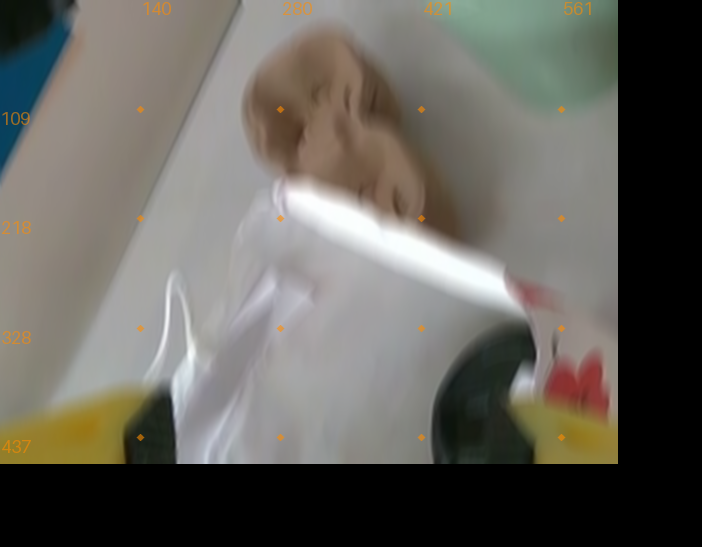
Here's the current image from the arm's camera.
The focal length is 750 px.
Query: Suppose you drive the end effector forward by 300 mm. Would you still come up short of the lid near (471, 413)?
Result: No.
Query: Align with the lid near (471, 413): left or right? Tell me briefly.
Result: With the gripper as reference, the lid near (471, 413) sits to the right.
